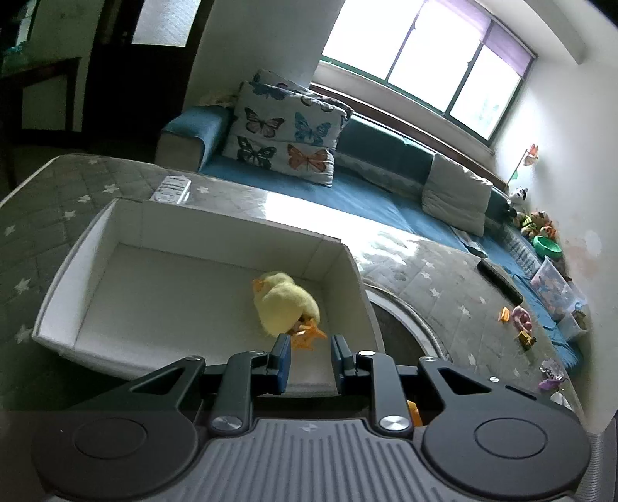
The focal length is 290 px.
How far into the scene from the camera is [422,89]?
2.158 m

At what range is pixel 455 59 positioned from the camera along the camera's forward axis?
192.3 cm

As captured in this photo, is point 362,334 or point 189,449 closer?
point 189,449

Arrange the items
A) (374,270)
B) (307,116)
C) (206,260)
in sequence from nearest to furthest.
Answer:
(206,260)
(374,270)
(307,116)

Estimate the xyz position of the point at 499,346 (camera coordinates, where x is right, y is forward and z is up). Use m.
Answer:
(0.346, 0.432, -0.138)

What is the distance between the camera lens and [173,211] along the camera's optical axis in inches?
10.91

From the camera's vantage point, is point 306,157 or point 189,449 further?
point 306,157

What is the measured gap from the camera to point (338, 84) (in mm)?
2010

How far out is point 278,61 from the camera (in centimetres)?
143.0

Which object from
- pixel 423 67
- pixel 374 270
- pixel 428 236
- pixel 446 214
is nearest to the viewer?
pixel 374 270

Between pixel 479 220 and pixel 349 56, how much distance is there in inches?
68.97

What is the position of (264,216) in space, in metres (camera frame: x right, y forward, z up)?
(-0.075, 0.459, 0.089)

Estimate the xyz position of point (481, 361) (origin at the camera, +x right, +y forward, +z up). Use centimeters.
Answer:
(27.4, 38.5, -14.4)

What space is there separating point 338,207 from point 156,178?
39.87 inches

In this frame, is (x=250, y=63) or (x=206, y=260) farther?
(x=250, y=63)

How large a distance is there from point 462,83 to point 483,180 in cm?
118.9

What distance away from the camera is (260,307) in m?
0.272

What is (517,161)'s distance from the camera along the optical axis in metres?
2.083

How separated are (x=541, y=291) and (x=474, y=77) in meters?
2.119

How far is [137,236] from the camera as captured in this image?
0.286 metres

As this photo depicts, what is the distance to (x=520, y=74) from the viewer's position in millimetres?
1848

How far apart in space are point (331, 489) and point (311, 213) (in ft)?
1.646

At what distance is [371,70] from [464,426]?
2740mm
